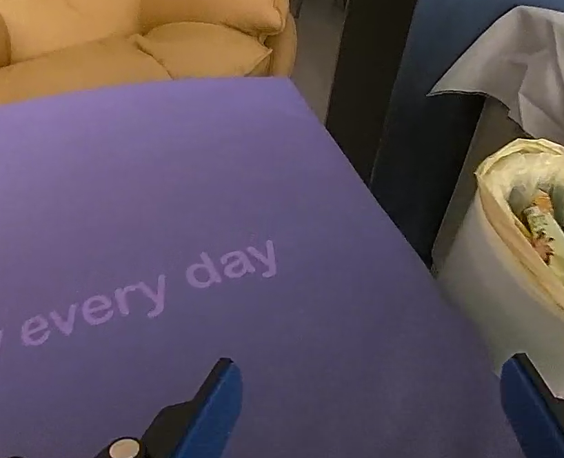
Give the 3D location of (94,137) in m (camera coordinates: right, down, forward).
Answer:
(-0.172, -0.083, 0.352)

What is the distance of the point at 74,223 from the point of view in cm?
27.2

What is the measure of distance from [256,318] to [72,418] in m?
0.116

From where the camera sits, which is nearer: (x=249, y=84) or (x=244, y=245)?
(x=244, y=245)

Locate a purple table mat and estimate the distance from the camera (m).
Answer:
[98, 302], 0.228 m

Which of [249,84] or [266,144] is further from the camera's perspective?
[249,84]

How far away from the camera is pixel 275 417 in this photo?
0.189 m

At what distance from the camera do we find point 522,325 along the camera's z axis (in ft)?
0.782

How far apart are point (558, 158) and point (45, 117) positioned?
51.2cm

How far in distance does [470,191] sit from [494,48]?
276 millimetres

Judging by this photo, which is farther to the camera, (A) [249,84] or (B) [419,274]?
(A) [249,84]

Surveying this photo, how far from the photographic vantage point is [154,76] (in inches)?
22.97

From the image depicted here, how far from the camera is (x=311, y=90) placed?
68.04 inches

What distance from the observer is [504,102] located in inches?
22.97

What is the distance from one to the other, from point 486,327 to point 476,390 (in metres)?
0.081

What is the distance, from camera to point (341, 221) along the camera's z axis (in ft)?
0.992

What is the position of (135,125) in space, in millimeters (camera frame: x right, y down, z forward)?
(-140, -97, 374)

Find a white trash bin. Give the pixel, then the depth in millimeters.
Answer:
(512, 294), 239 millimeters

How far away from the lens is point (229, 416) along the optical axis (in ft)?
0.336
